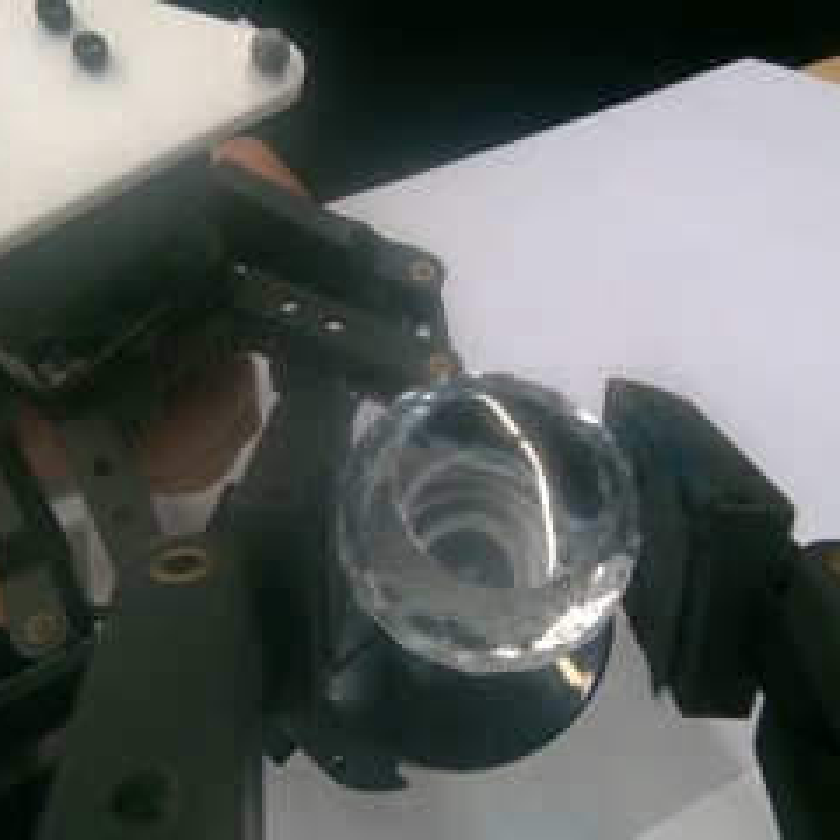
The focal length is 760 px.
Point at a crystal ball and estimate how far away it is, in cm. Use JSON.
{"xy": [484, 495], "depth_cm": 8.6}
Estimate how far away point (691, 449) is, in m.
0.085
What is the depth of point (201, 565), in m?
0.073
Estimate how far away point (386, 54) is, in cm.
103.2
